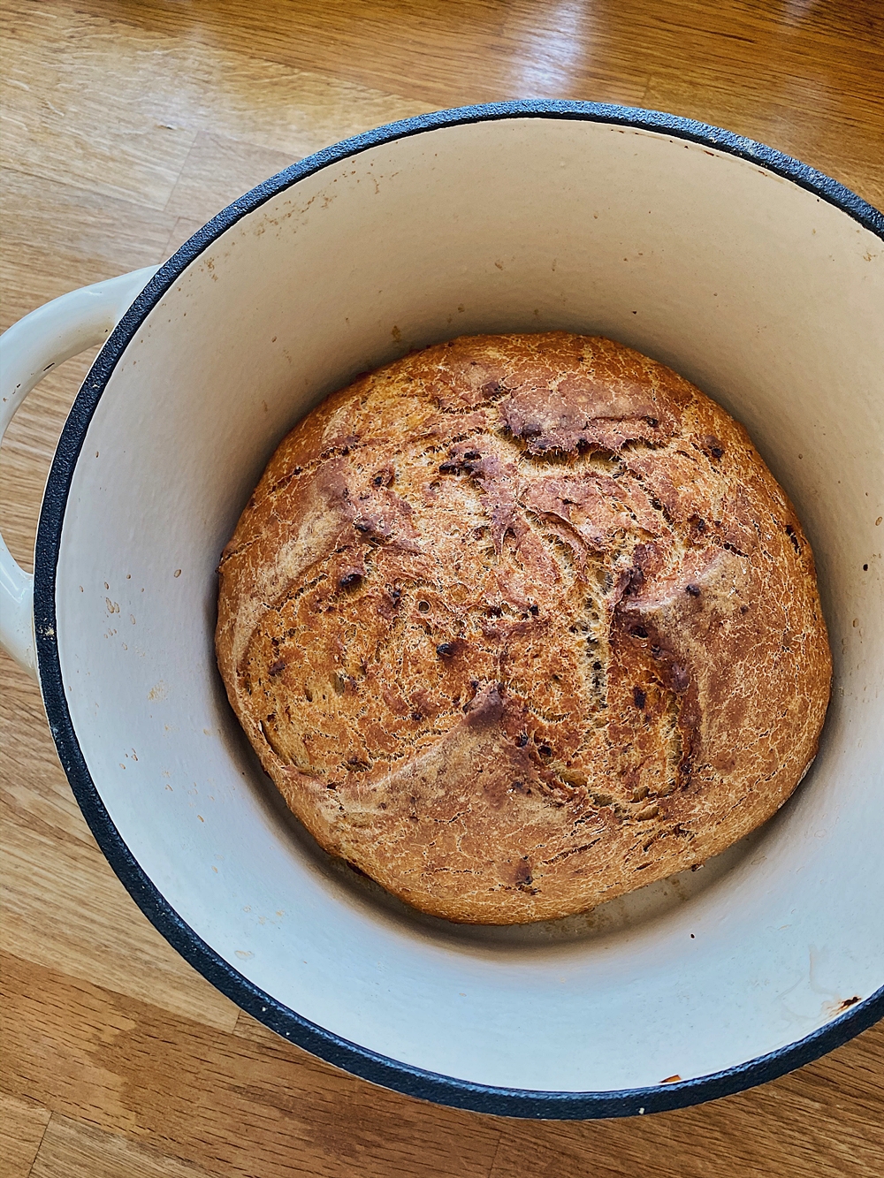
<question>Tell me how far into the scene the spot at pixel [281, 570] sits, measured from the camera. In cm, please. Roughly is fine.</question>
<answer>~47 cm</answer>
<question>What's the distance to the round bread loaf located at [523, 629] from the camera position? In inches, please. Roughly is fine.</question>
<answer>~17 in</answer>
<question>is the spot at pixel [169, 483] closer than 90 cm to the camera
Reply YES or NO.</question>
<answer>YES</answer>
